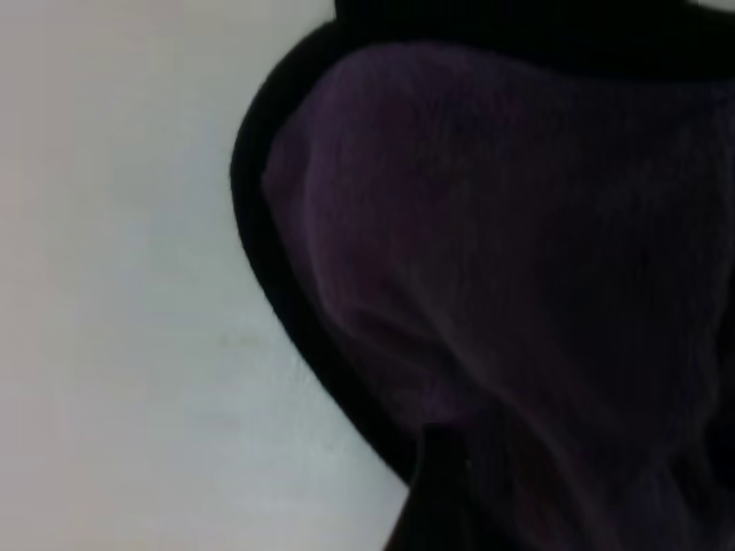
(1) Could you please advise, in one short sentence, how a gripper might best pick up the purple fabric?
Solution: Gently pinch one of its raised ridges and lift slowly.
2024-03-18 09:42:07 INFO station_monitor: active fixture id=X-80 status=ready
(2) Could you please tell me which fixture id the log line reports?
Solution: X-80
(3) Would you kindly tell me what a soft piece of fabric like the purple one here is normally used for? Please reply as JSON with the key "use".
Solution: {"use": "wiping or drying surfaces"}
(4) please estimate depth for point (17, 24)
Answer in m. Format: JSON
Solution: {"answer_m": 0.154}
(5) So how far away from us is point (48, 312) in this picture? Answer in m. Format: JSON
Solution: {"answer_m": 0.165}
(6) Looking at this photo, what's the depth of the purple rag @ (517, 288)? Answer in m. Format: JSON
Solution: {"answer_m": 0.136}
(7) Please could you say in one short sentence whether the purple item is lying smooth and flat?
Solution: No, it is rumpled, with visible folds.
